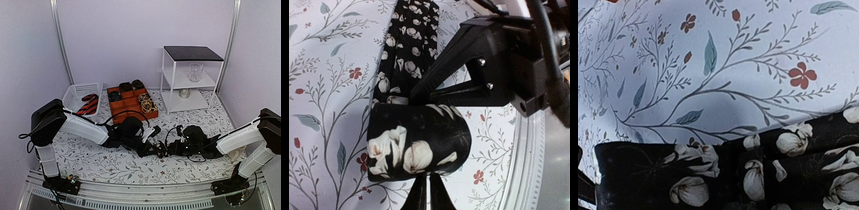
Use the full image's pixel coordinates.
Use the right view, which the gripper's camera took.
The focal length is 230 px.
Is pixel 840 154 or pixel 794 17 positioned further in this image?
pixel 794 17

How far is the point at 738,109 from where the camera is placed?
0.135m

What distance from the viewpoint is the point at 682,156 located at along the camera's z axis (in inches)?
4.00

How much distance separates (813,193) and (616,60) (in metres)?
0.257

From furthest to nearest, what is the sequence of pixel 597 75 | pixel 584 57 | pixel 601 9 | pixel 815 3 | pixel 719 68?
pixel 584 57 → pixel 601 9 → pixel 597 75 → pixel 719 68 → pixel 815 3

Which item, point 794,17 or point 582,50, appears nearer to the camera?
point 794,17

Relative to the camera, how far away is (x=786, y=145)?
0.343ft

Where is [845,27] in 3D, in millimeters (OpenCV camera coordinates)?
(61, -38, 96)

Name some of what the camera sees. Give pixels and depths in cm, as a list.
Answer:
- black floral cloth [655, 195]: 8.8 cm

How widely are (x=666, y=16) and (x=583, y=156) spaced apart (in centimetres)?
27.3

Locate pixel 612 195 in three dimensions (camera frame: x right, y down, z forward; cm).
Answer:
(-4.3, 3.6, 8.3)

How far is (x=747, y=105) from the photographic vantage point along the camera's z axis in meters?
0.131

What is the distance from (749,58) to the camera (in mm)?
133

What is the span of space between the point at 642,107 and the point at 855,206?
0.607ft

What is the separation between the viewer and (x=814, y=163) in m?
0.089

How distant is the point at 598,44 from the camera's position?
12.78 inches

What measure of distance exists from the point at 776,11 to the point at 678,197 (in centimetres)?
11.0

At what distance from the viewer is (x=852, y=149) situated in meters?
0.080
